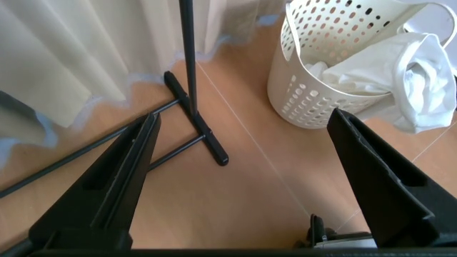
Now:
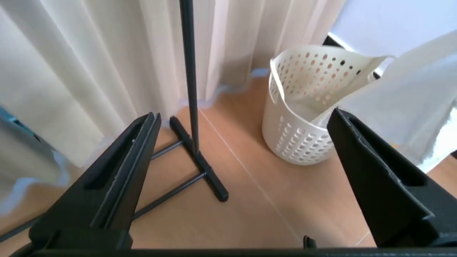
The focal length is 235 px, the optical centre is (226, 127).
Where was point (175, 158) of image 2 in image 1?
[171, 119]
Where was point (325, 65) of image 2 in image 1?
[347, 14]
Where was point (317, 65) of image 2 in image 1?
[337, 13]
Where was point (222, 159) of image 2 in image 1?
[222, 120]
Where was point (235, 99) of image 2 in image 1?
[238, 52]
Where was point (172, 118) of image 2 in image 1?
[167, 73]
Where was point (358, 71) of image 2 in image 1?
[387, 22]
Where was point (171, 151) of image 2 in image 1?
[166, 111]
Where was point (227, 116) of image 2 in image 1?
[229, 72]
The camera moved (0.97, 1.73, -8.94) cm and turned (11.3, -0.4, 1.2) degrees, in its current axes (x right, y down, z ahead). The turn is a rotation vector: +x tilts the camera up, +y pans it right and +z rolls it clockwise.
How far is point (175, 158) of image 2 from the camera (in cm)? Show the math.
In image 1: (171, 119)
Lens distortion: small
Without the rotation = (171, 119) rotated by (-11.3, 0.4, -1.2) degrees = (172, 167)
Disparity in y = 167 - 158 = 9 px, too small to triangulate
Depth ≈ 92.2 cm
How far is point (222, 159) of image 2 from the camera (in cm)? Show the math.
In image 1: (222, 120)
Lens distortion: small
Without the rotation = (222, 120) rotated by (-11.3, 0.4, -1.2) degrees = (224, 167)
Disparity in y = 167 - 159 = 8 px, too small to triangulate
Depth ≈ 93.4 cm
